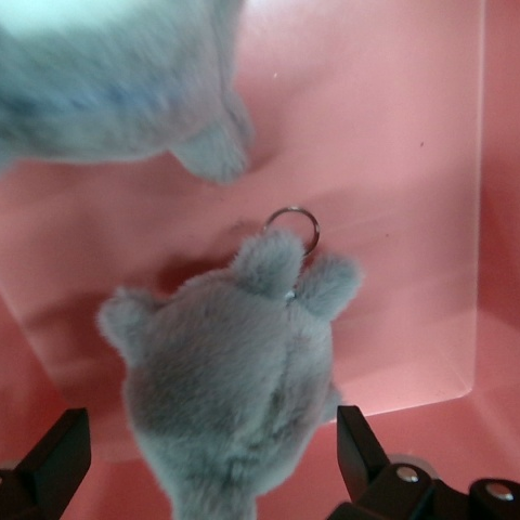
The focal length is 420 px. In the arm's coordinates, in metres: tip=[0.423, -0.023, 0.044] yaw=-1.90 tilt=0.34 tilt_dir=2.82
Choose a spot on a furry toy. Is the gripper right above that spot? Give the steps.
Furry toy: at (230, 392)
Where the gripper would land: (213, 414)
Error right in the picture ≈ 0.008 m
Error up in the picture ≈ 0.027 m
Picture right, in the arm's axes = (cos(yaw), sin(yaw)) = (cos(-1.90), sin(-1.90)) = (-0.323, -0.946)
Picture up, in the arm's axes = (-sin(yaw), cos(yaw)) = (0.946, -0.323)
Move = error right * picture right + error up * picture up = 0.008 * (-0.323, -0.946) + 0.027 * (0.946, -0.323) = (0.023, -0.016) m
New position = tip + move = (0.423, -0.023) + (0.023, -0.016) = (0.446, -0.039) m
Length of the move = sqrt(0.023^2 + (-0.016)^2) = 0.028 m
Lined up (within 0.02 m)? 0.028 >= 0.02, so no
